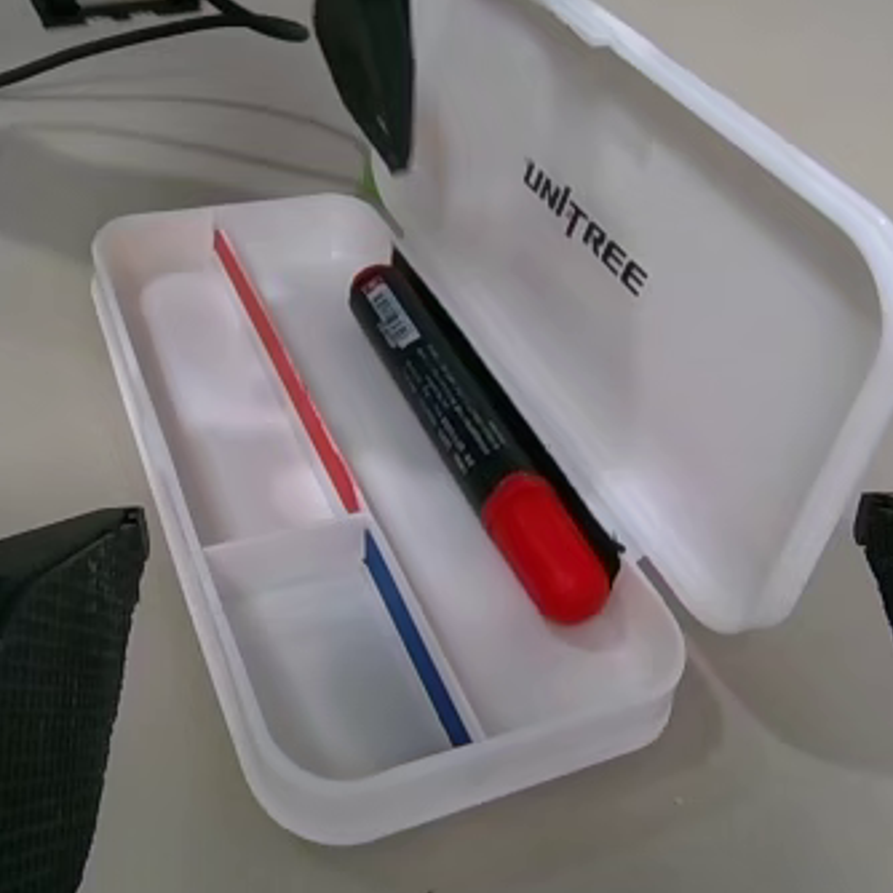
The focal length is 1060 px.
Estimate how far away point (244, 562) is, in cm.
20.1
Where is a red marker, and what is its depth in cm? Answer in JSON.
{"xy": [525, 517], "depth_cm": 21.0}
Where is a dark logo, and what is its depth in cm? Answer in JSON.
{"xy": [578, 228], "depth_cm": 21.5}
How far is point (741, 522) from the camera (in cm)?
17.8
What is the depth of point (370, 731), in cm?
18.8
